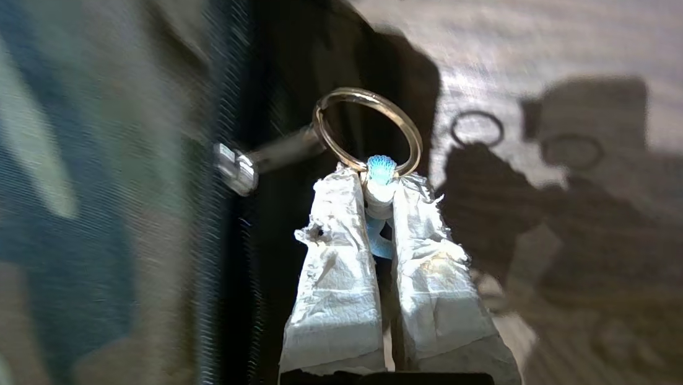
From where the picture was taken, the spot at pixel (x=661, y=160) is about 21.9 cm away.
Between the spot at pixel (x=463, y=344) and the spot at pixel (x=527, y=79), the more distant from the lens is the spot at pixel (x=527, y=79).
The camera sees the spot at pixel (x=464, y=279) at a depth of 8.5 cm.
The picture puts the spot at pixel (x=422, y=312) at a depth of 7.8 cm.
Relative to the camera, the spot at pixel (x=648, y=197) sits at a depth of 22.4 cm.
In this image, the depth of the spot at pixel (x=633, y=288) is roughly 23.4 cm.
